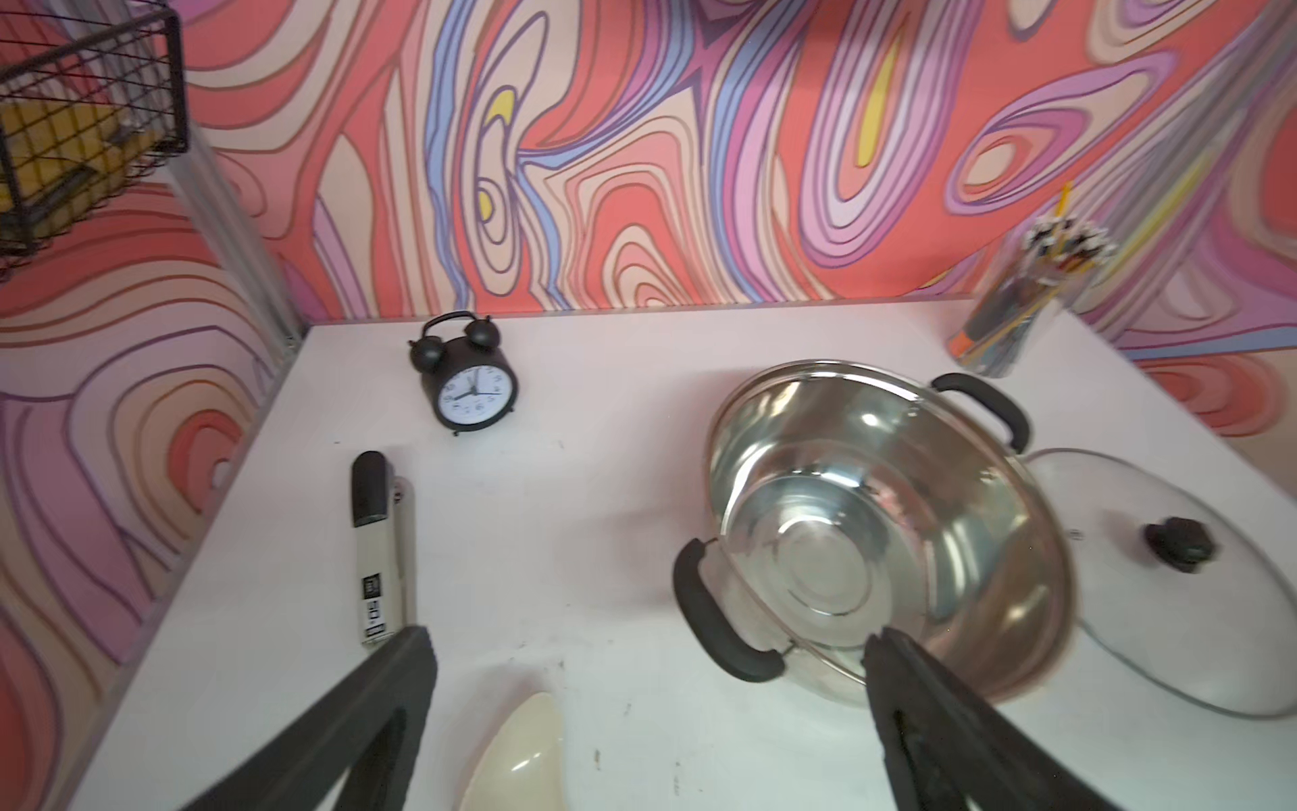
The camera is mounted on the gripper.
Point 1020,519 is 92 mm above the work surface.
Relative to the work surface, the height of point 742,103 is 234 mm.
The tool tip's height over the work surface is 287 mm.
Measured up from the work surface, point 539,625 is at 0 mm.
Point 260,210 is 127 mm above the work surface.
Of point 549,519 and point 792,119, point 792,119 is higher.
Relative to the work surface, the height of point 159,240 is 143 mm.
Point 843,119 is 221 mm above the work surface.
